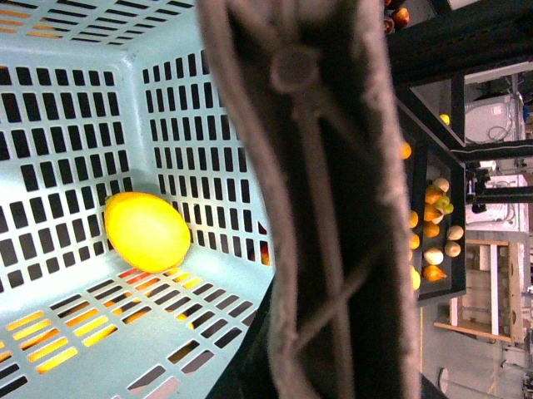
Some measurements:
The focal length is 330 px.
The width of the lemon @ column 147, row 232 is 3.4 in.
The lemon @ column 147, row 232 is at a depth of 11.4 in.
